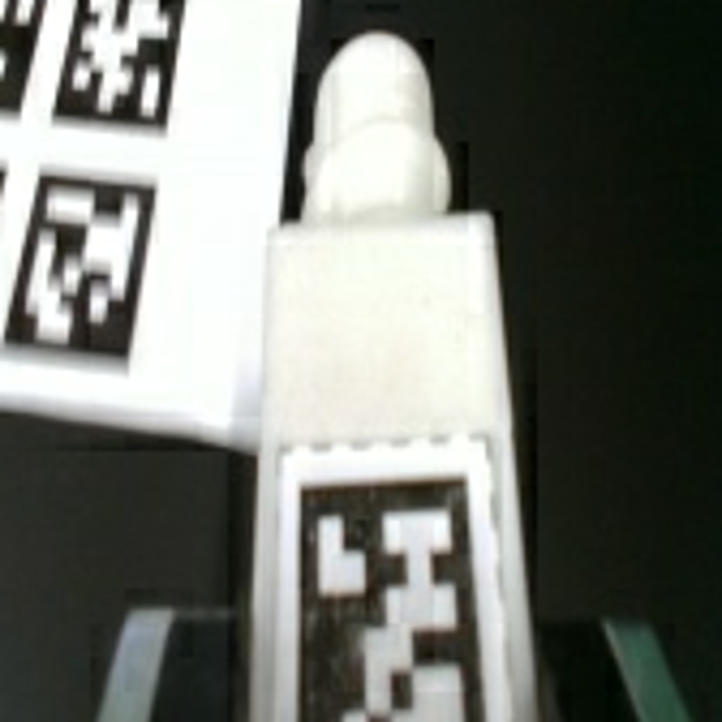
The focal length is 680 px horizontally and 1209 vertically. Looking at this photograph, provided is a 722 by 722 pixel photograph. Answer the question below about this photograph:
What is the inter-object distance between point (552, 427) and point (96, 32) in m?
0.199

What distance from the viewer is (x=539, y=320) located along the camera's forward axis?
9.71 inches

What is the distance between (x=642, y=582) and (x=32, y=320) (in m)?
0.212

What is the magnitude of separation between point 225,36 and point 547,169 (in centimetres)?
13.3

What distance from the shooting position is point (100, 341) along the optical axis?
0.235 m

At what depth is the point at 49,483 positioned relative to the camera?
0.730ft

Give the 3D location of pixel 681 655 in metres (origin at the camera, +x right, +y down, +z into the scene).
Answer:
(0.099, 0.051, 0.218)

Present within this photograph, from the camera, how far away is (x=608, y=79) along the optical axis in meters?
0.278

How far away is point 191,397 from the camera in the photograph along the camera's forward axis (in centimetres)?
23.1

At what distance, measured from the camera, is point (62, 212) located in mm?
249

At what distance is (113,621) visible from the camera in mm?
212

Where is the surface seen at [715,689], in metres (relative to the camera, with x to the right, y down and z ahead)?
(0.108, 0.056, 0.215)

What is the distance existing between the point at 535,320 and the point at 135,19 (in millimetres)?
174

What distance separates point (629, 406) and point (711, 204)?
63 mm

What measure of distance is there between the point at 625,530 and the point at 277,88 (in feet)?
0.516

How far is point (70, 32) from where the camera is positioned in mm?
273

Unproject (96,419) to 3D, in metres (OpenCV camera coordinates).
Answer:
(-0.090, 0.011, 0.228)

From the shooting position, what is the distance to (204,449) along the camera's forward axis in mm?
227
